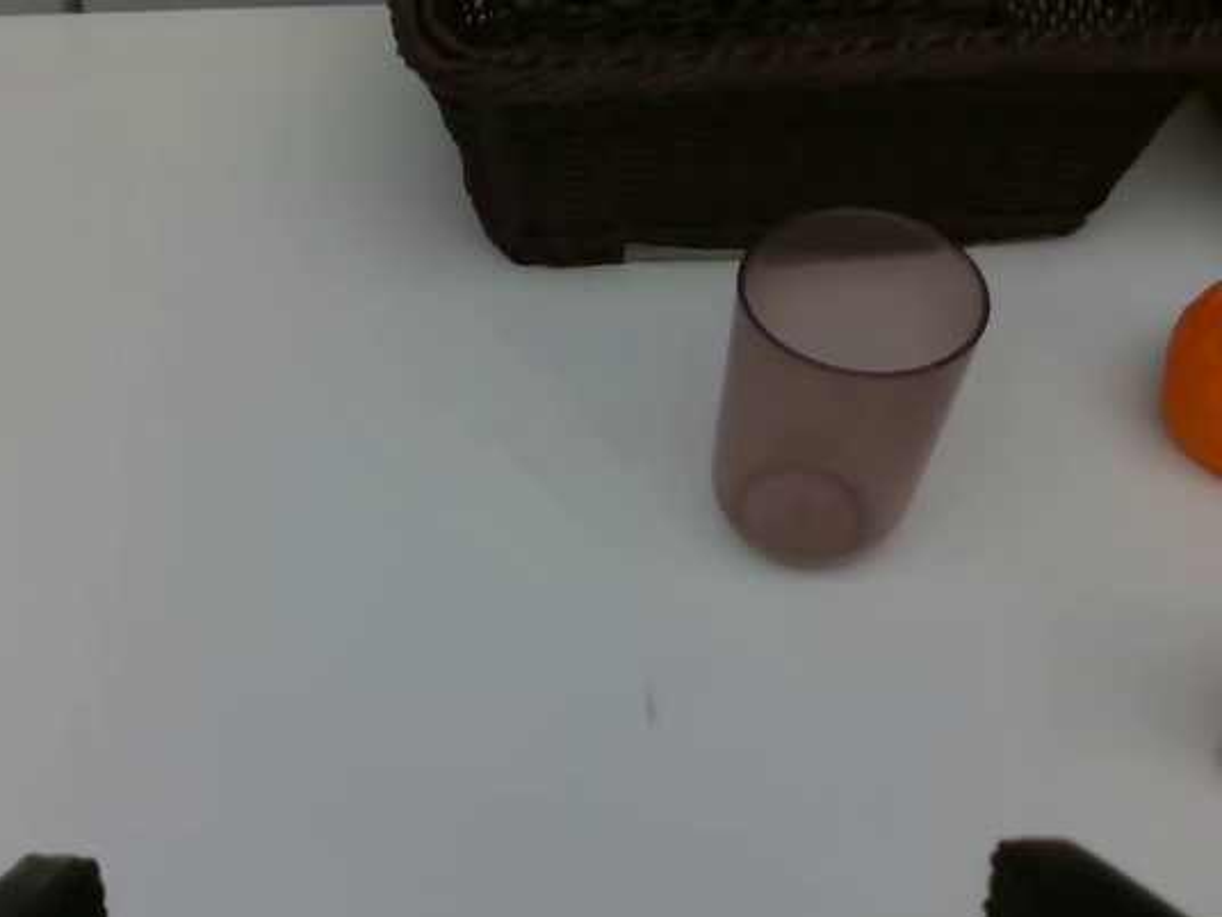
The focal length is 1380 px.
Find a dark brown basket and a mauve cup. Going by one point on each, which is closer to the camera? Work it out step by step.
Dark brown basket: pixel (789, 160), depth: about 49.3 cm
Mauve cup: pixel (849, 386), depth: about 37.5 cm
Compare the depths: 37.5 < 49.3
Closer to the camera: mauve cup
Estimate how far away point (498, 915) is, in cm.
37.7
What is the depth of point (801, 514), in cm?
42.7
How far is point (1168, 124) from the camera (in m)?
0.60
